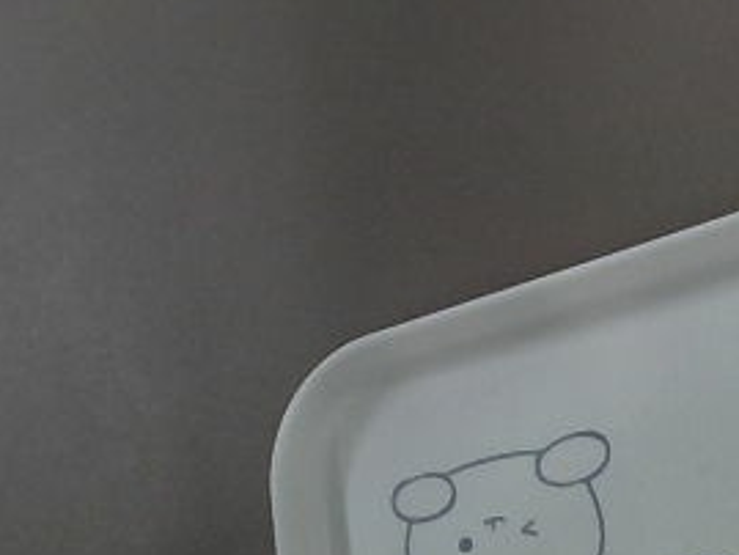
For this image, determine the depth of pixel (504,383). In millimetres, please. 311 mm
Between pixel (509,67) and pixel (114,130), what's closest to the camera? Pixel (509,67)
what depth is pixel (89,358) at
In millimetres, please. 394 mm
